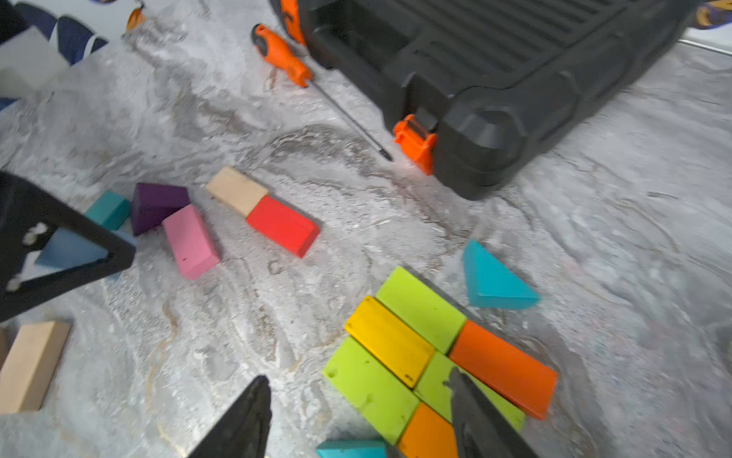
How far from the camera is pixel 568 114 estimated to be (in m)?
0.224

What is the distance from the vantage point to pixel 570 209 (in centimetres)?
25.0

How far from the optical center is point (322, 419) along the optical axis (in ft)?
0.632

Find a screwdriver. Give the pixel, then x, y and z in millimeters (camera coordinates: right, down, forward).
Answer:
(283, 61), at (-99, -186, 340)

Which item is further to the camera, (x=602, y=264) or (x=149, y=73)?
(x=149, y=73)

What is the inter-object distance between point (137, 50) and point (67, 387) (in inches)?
16.54

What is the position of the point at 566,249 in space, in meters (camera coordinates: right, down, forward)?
(0.163, 0.015, 0.234)

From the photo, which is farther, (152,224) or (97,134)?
(97,134)

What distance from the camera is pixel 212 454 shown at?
0.063 meters

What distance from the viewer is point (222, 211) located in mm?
275

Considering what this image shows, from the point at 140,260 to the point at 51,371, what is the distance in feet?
0.309

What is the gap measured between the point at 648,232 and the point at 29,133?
666 millimetres

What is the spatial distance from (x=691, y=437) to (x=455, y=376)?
0.643 ft

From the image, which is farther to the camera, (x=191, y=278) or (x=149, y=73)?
(x=149, y=73)

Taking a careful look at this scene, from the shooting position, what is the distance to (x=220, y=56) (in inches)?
15.34

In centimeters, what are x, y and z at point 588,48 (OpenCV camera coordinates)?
(17.1, -12.9, 22.1)

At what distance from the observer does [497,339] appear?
193 millimetres

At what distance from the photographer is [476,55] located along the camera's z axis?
0.746 feet

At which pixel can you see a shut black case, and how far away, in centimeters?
(497, 46), 23.0 centimeters
